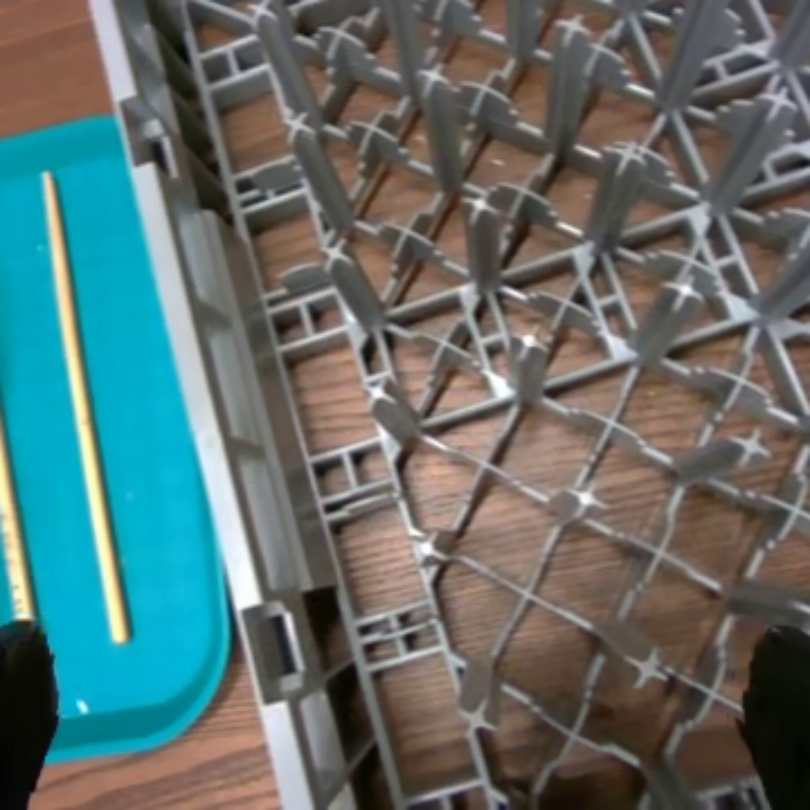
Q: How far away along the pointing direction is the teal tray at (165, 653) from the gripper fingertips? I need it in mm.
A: 176
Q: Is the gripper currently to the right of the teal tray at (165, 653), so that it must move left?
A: yes
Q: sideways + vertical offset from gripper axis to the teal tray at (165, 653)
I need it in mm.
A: 105 left, then 166 down
